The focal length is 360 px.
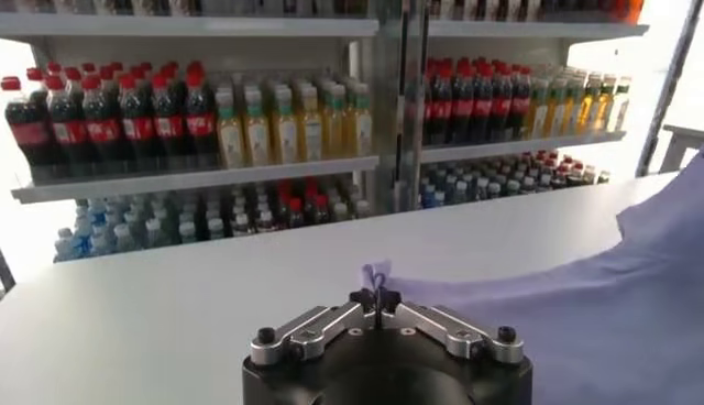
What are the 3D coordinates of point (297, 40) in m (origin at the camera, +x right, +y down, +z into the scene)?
(-0.175, -0.540, 1.163)

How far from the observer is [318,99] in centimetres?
101.1

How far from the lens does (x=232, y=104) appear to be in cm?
90.6

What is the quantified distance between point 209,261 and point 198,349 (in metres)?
0.138

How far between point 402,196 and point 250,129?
0.448 metres

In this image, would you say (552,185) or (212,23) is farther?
(552,185)

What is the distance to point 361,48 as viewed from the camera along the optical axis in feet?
3.780

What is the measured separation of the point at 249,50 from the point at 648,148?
4.630 ft

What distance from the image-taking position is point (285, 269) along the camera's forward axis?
16.39 inches

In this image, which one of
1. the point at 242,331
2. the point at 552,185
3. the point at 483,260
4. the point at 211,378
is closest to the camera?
the point at 211,378

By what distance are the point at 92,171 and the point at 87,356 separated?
723mm

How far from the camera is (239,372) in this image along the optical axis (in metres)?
0.290

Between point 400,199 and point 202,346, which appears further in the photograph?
point 400,199

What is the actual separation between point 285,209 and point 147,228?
0.360m

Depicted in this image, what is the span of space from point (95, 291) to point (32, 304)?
5.3 centimetres

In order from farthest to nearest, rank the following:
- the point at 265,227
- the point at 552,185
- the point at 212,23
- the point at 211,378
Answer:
1. the point at 552,185
2. the point at 265,227
3. the point at 212,23
4. the point at 211,378

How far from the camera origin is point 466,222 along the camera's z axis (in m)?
0.519

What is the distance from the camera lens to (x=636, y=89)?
130.0 centimetres

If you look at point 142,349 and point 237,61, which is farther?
point 237,61

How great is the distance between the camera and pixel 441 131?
1109 mm

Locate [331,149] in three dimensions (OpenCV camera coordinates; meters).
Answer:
(-0.057, -0.167, 1.025)

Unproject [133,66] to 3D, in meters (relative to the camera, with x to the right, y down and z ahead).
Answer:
(-0.589, -0.382, 0.970)

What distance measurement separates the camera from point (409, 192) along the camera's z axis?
101.1 centimetres
